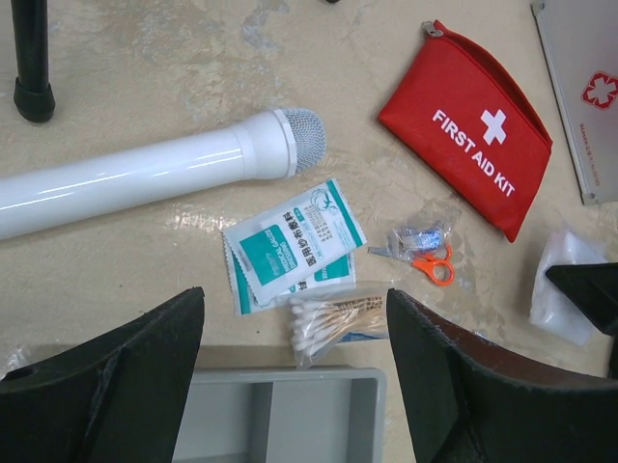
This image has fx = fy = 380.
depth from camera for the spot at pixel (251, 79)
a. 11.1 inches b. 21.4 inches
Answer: a
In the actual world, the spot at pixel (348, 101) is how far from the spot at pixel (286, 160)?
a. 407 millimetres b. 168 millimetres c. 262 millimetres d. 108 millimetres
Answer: d
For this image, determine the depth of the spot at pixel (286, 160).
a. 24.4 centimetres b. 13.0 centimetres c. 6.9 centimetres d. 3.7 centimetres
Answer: a
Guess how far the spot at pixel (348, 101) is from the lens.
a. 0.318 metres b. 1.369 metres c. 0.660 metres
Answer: a
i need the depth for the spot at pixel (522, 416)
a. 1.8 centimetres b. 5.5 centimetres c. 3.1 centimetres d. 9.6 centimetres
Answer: b
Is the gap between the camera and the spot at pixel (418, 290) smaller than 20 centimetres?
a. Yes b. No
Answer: b
